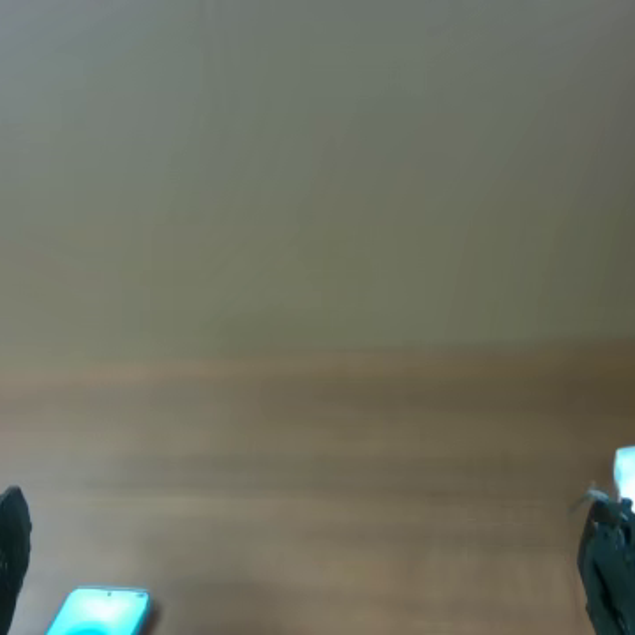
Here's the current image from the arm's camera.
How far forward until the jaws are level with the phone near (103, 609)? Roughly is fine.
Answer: 21 cm
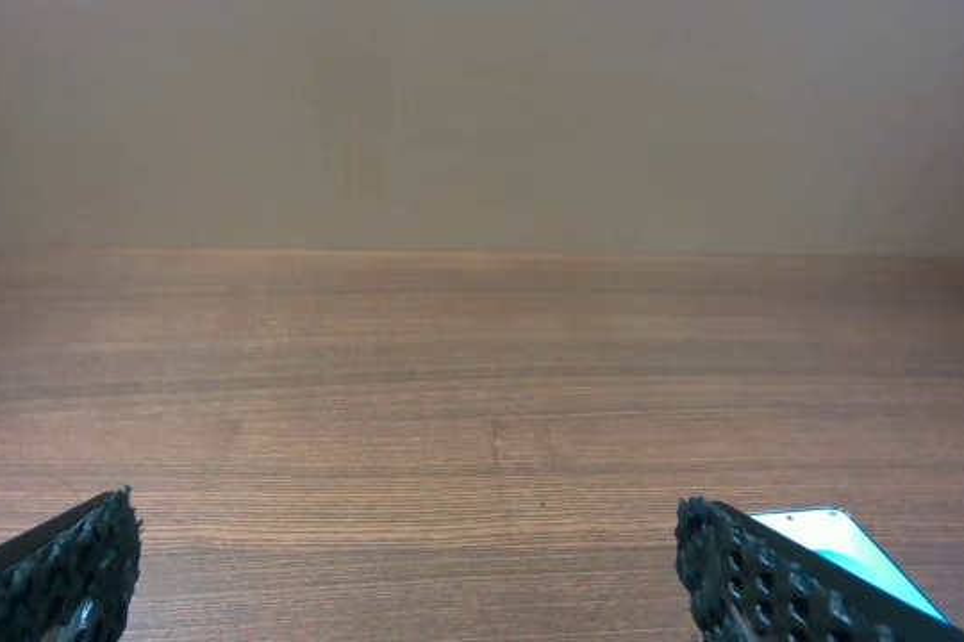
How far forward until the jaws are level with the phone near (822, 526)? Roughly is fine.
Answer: 16 cm
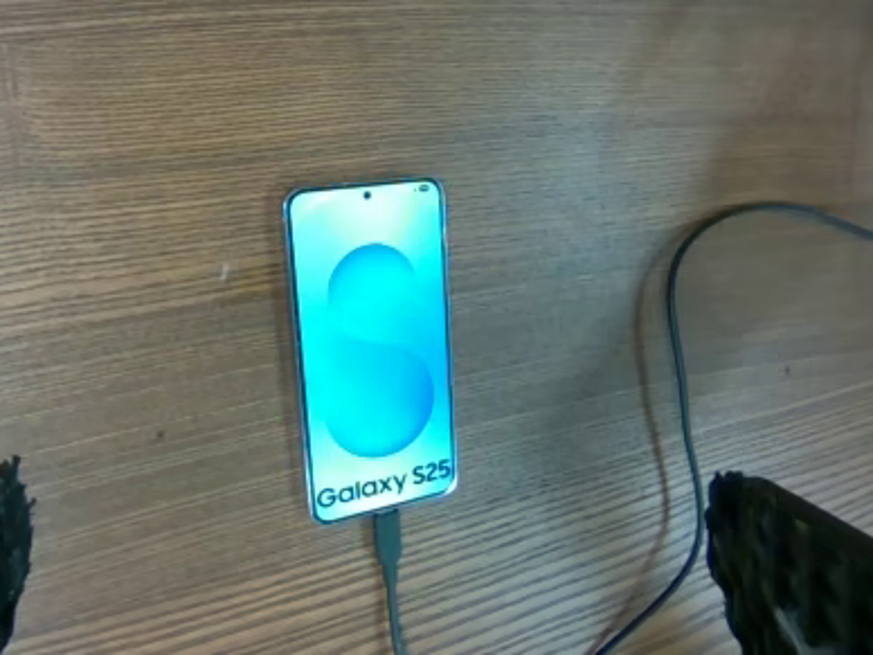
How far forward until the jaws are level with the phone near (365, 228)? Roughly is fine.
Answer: 21 cm
